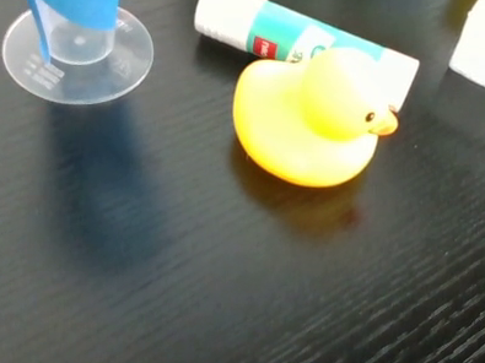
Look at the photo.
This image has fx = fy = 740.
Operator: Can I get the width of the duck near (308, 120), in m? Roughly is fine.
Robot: About 0.05 meters.
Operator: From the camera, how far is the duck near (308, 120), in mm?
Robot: Close to 241 millimeters.
